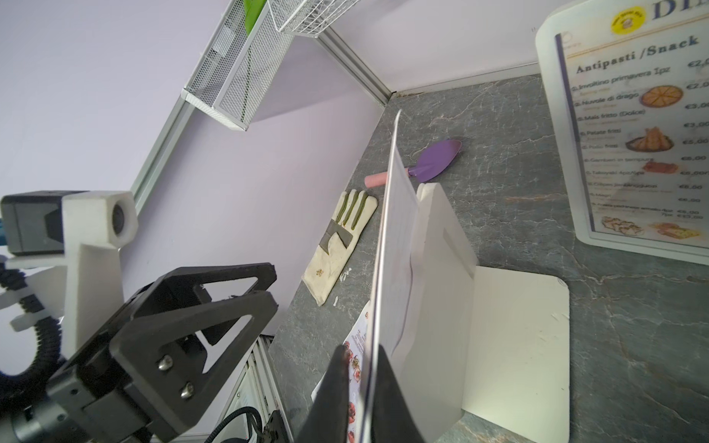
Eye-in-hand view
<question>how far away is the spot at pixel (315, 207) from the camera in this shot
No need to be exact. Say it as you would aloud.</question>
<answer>Twenty-seven inches.</answer>
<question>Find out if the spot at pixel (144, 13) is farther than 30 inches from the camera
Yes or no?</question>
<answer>No.</answer>
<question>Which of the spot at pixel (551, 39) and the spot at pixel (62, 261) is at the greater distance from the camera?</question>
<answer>The spot at pixel (551, 39).</answer>
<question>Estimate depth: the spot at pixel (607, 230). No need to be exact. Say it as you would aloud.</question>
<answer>Nine inches.</answer>
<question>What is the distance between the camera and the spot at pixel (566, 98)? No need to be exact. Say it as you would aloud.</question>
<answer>Seven inches.</answer>
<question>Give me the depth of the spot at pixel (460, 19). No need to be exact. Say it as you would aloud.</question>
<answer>Sixteen inches.</answer>
